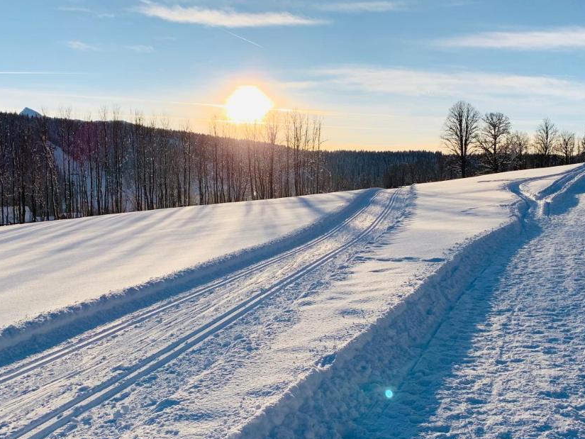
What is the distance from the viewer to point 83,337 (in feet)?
21.8

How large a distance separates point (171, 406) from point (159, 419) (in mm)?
245

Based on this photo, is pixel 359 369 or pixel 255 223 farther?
pixel 255 223

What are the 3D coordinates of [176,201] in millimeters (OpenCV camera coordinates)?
(-15738, -2366, 66042)

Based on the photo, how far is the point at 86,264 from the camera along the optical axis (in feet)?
38.1

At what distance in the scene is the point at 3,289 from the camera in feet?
30.4

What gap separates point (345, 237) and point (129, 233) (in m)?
7.80

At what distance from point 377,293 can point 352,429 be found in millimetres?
3772

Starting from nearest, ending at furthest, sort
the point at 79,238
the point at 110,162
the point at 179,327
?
the point at 179,327
the point at 79,238
the point at 110,162

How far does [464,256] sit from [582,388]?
610 centimetres

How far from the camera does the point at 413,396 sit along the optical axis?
4.83 meters

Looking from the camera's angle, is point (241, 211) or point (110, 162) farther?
point (110, 162)

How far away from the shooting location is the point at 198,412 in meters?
4.36

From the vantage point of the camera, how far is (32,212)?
54070 mm

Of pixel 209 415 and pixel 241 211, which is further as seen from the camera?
pixel 241 211

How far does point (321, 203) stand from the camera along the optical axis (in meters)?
23.1

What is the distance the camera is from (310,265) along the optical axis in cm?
1068

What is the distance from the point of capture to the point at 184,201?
65.6 meters

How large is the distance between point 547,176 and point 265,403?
32.8 meters

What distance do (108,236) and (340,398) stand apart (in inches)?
536

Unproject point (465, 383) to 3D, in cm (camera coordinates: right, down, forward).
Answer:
(186, 176, 497)

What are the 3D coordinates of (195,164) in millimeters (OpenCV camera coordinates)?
(-15896, -8910, 80295)

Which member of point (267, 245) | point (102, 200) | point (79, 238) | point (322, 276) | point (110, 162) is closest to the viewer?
point (322, 276)
